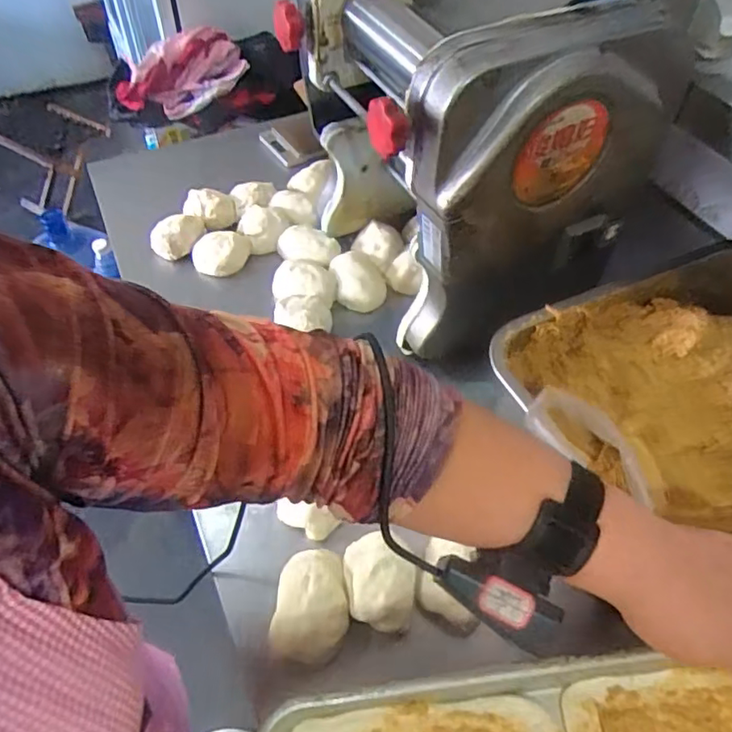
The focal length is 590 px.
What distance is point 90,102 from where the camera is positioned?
227.9cm

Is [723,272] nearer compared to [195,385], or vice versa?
[195,385]

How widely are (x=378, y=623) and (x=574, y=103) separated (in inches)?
17.52

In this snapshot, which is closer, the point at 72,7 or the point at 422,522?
the point at 422,522

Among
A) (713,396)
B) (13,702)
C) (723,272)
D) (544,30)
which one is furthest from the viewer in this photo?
(723,272)

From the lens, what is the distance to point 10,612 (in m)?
0.217

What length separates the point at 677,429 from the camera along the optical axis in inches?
21.68

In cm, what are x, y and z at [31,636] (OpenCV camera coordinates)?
(-13.0, 10.5, 22.7)

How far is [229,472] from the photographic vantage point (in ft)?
0.925

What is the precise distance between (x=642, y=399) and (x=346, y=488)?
36.2 centimetres

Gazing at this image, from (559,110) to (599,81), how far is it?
32 millimetres

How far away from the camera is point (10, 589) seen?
216 millimetres

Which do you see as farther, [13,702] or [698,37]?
[698,37]

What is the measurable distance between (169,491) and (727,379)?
1.713 feet

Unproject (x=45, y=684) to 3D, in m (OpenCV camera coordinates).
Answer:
(-0.128, 0.127, 0.234)

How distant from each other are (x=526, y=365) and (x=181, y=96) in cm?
96.5

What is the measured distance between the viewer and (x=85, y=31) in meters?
2.164

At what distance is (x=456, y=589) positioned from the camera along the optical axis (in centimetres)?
34.3

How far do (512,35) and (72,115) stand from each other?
74.14 inches

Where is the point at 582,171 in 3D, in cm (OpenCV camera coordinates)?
(18.8, -17.1, 52.2)

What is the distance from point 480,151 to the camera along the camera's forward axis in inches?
18.12

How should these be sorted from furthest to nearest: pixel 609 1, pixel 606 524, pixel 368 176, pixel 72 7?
pixel 72 7 → pixel 368 176 → pixel 609 1 → pixel 606 524

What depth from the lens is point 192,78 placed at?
3.865 ft
